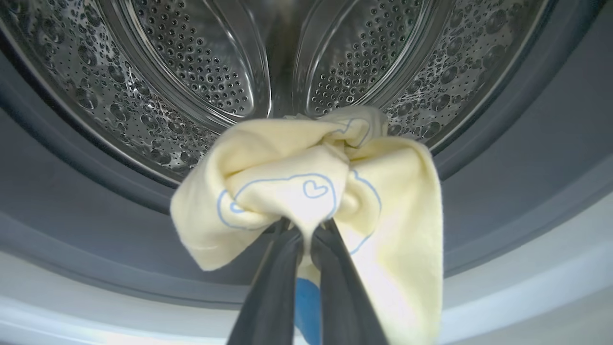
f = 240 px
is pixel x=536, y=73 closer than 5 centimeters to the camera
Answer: No
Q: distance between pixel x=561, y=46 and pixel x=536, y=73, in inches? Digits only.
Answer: 0.6
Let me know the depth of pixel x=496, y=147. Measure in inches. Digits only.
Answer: 4.9
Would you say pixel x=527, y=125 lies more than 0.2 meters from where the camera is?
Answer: No
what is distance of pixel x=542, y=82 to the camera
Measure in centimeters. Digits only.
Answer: 10.9
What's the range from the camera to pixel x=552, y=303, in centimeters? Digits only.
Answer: 14.9
